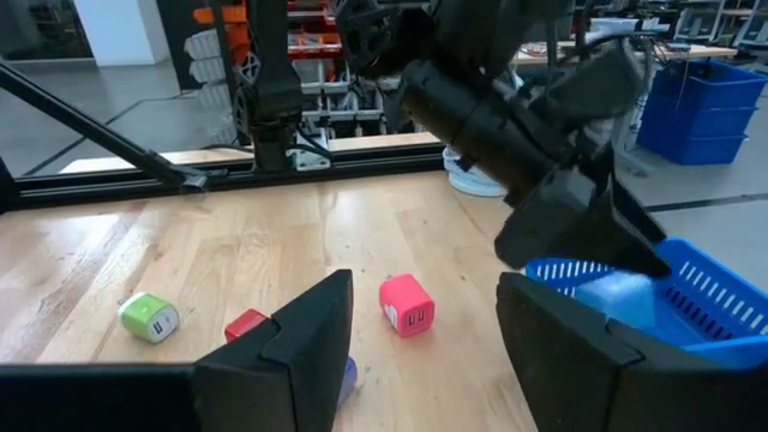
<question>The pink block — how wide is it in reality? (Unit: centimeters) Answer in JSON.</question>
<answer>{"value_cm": 4}</answer>
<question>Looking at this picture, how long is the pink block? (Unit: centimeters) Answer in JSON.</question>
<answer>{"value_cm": 5}</answer>
